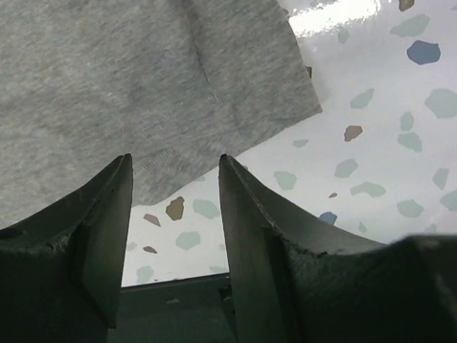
In which lateral direction, left or right, does the grey fabric at [58, 29] sit relative to the gripper?
Answer:
Left
Robot, how far forward along the gripper's axis is the grey fabric at [58, 29] from your fingertips? Round it. Say it as you would aloud.
Answer:
Eight centimetres
